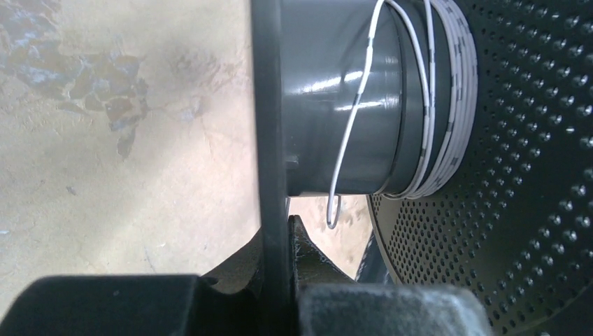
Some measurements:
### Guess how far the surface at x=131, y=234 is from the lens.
288 mm.

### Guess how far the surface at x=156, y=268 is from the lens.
297 mm.

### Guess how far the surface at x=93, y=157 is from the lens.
282 mm.

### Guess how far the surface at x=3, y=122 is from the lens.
244 mm.

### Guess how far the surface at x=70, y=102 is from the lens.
280 mm.

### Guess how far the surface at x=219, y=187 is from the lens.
365 mm.

